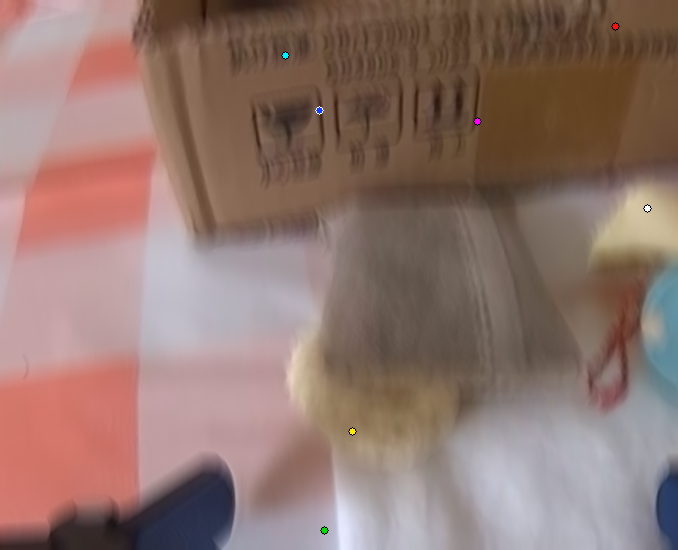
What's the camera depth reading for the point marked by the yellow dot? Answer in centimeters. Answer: Around 14.8 centimeters
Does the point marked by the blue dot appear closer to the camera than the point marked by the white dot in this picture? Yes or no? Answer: No
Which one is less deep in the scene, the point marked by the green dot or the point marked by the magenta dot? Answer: The point marked by the green dot
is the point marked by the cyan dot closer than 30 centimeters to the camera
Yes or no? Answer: Yes
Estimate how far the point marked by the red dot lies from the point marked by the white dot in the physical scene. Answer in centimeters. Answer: Around 6.7 centimeters
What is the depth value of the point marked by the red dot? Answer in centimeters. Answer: Around 17.8 centimeters
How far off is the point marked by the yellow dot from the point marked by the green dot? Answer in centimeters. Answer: Around 2.7 centimeters
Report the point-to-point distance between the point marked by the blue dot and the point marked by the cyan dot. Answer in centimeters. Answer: Around 2.2 centimeters
